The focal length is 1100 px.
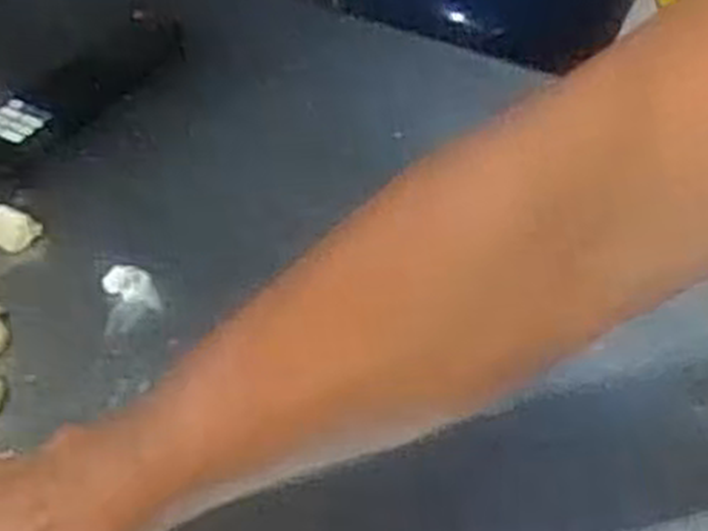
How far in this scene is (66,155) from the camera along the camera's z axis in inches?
27.56

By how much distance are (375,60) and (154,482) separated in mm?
417

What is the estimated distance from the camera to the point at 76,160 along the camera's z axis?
2.305ft

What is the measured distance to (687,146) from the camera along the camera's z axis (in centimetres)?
27.0

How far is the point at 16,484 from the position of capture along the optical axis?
0.423 meters

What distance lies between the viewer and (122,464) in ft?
1.273

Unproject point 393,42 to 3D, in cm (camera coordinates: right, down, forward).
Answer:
(2.7, -15.0, 74.5)

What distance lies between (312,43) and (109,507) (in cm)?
43.3

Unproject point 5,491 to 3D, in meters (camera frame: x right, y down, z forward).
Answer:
(-0.133, 0.087, 0.422)

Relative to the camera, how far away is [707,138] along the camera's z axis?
0.870ft

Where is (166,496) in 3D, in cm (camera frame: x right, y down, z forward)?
(-6.6, 8.2, 39.0)

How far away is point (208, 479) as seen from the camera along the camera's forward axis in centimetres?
38.8

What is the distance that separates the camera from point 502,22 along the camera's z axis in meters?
1.055

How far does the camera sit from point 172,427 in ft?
1.236
